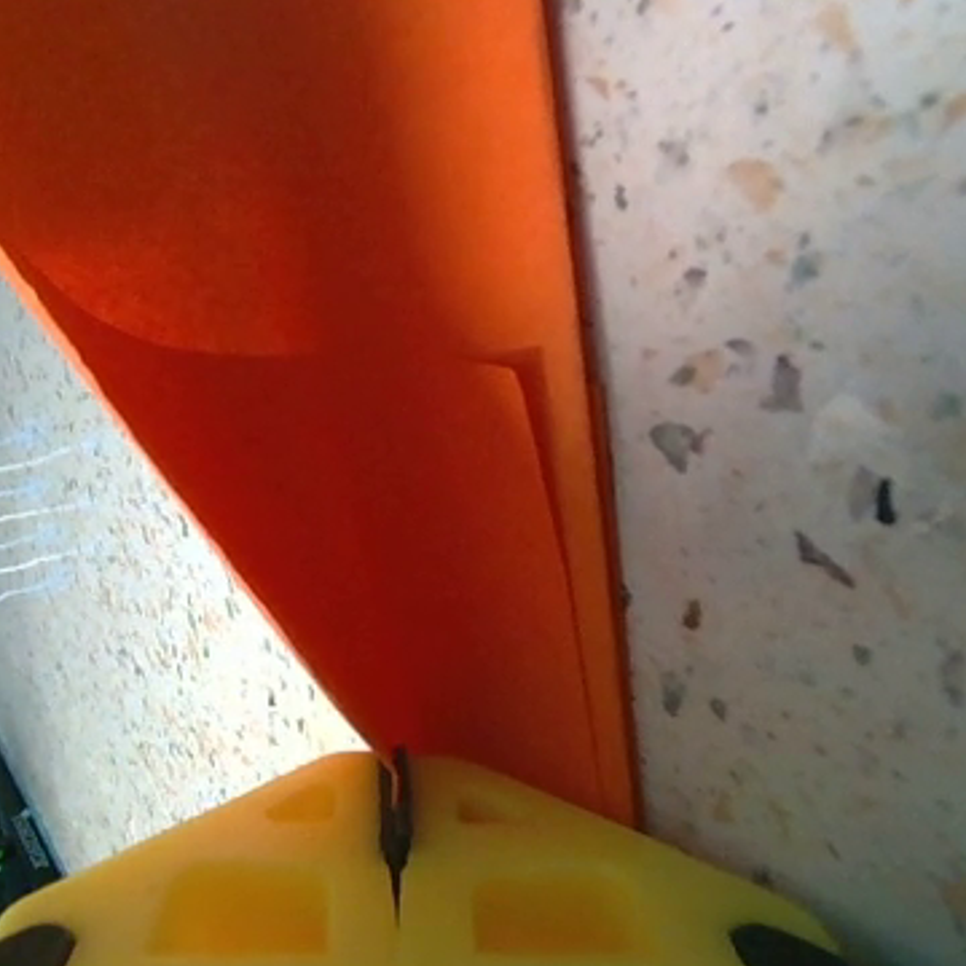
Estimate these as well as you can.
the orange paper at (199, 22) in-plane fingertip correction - 1.6 cm to the left, then 6.4 cm up
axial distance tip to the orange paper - 1.7 cm
